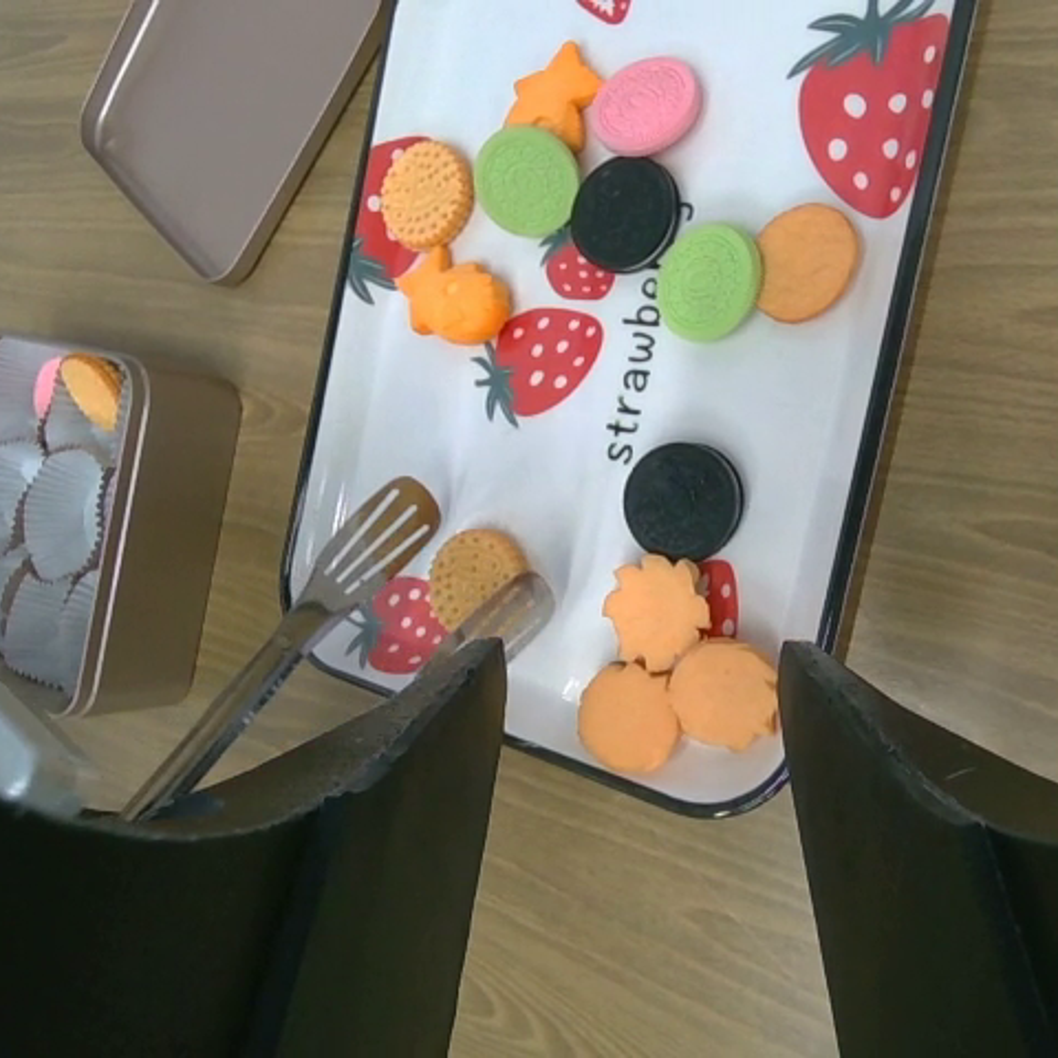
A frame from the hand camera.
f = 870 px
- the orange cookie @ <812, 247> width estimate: 33 millimetres
